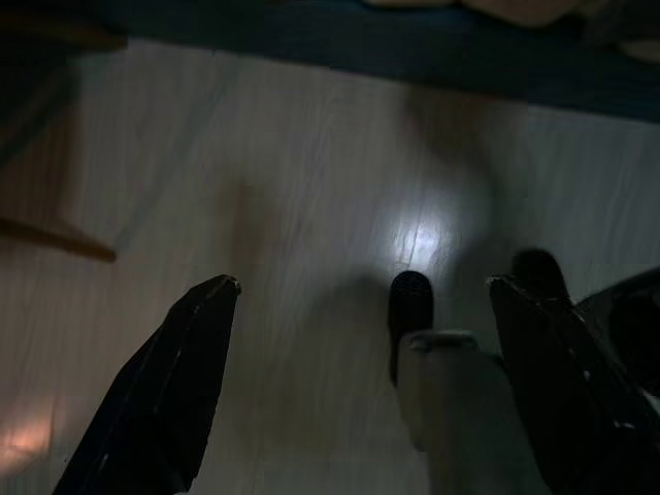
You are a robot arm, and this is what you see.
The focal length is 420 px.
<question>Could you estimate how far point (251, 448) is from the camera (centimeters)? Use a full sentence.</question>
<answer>Point (251, 448) lies at roughly 63.4 centimeters from the camera.</answer>
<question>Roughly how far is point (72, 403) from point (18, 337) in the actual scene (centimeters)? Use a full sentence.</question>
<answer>A straight line from point (72, 403) to point (18, 337) would be 13.2 centimeters long.</answer>
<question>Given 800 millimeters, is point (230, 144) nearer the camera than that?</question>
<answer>yep</answer>
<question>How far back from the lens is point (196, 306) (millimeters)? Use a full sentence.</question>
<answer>The z-distance from the camera to point (196, 306) is 86 millimeters.</answer>
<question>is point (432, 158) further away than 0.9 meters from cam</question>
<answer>nope</answer>
